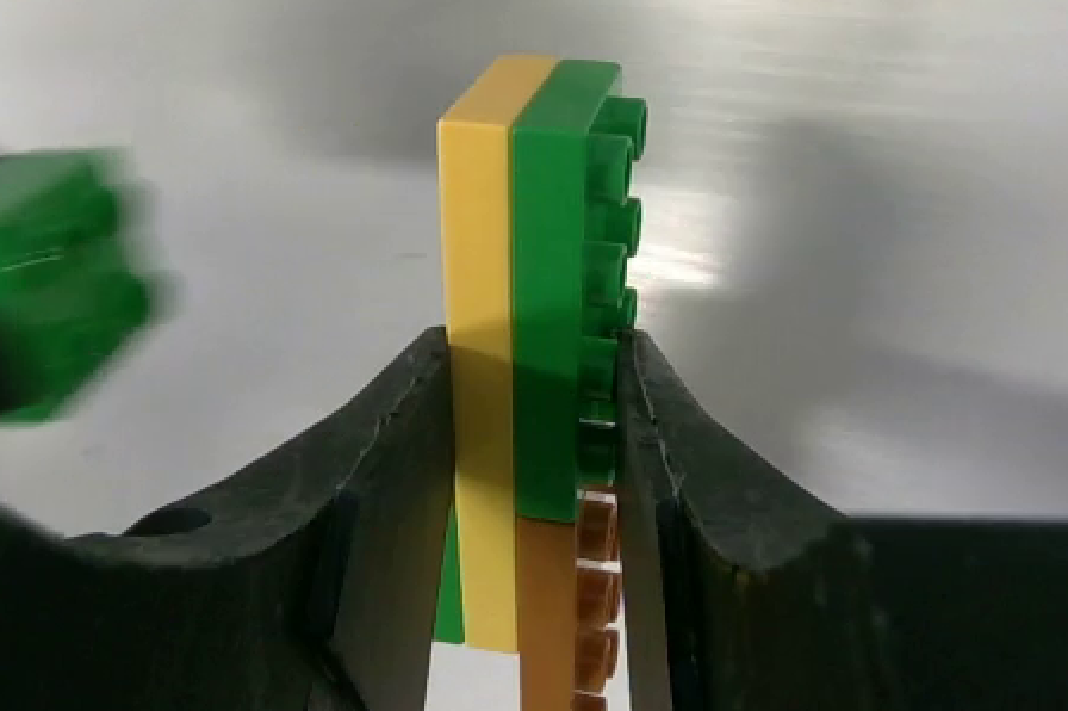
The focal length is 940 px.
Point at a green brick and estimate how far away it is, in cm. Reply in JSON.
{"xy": [580, 134], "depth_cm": 11.7}
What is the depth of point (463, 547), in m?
0.150
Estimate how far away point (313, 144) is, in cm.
26.0
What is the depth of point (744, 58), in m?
0.189
